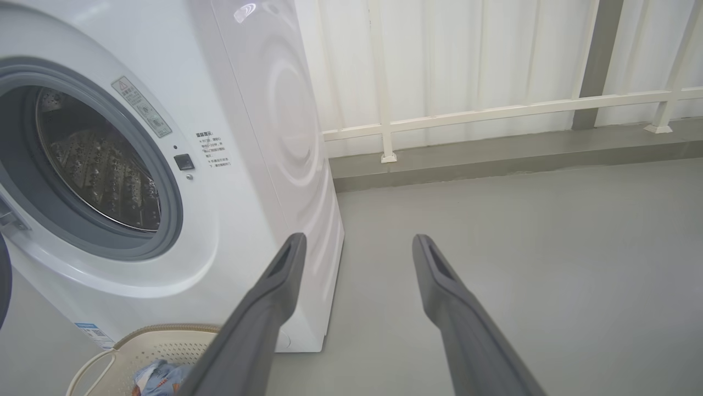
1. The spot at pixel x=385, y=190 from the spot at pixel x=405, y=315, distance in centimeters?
Looks like 64.3 cm.
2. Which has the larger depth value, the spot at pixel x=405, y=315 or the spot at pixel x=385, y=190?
the spot at pixel x=385, y=190
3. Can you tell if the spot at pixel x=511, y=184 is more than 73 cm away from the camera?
yes
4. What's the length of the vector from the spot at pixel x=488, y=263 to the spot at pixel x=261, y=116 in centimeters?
66.9 cm or so.
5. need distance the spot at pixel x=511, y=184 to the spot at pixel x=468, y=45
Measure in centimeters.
It comes to 56.5 cm.
